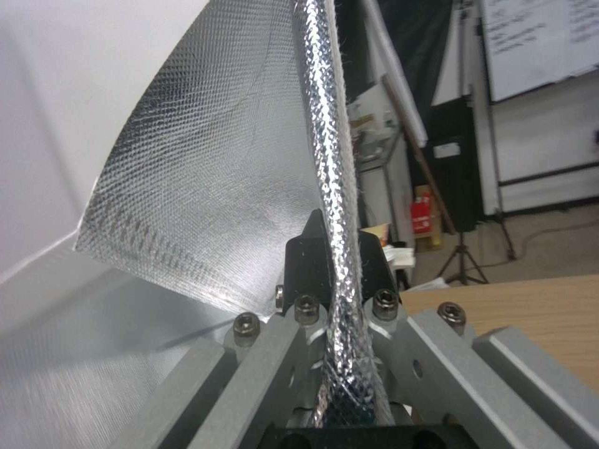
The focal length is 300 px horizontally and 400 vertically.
Input: Need depth of the spot at pixel <473, 121> from the camera. No need to be exact. Use a full sentence.
Output: Measured from the camera, the spot at pixel <473, 121> is 8 ft away.
Input: Quick one: depth of the spot at pixel <526, 179>? No need to be exact. Use a full sentence.
Output: Seen from the camera, the spot at pixel <526, 179> lies at a depth of 8 ft.
Input: How far are the spot at pixel <478, 131> and the spot at pixel <490, 28> from each other? No need to be exact. Use a full sentence.
Output: The spot at pixel <490, 28> lies at a distance from the spot at pixel <478, 131> of about 2 ft.
Input: The spot at pixel <478, 131> closer than 4 ft to the lens? Reply YES or NO.
Output: NO
